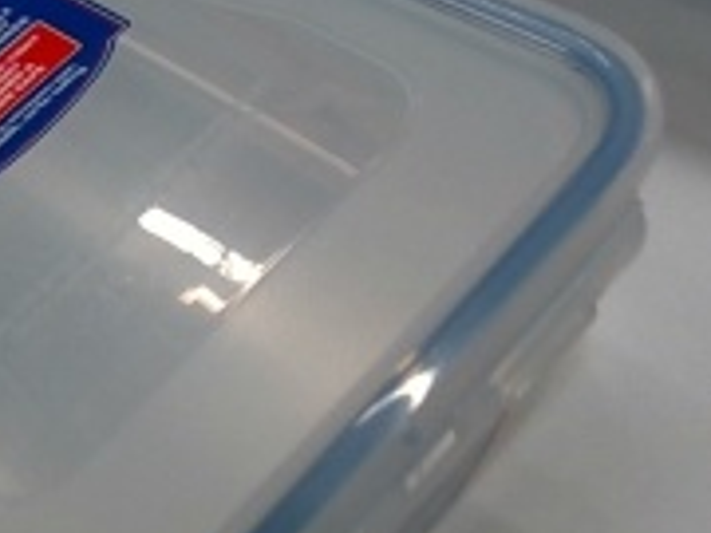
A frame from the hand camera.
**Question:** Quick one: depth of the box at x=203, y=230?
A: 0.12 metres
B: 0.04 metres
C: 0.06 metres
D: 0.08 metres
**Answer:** A

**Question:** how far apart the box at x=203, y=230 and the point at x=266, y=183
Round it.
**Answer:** 0.01 metres

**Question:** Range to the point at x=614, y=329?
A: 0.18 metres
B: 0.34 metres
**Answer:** A

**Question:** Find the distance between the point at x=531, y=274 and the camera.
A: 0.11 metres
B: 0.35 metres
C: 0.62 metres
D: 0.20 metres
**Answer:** A

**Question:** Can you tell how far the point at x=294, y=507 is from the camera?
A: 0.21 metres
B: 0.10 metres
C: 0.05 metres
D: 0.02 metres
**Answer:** B

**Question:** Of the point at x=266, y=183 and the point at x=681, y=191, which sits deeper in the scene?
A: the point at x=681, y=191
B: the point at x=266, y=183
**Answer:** A

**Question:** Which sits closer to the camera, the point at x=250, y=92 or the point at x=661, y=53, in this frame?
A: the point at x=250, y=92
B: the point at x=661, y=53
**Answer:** A

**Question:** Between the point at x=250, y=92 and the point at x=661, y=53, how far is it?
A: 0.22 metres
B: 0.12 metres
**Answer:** B

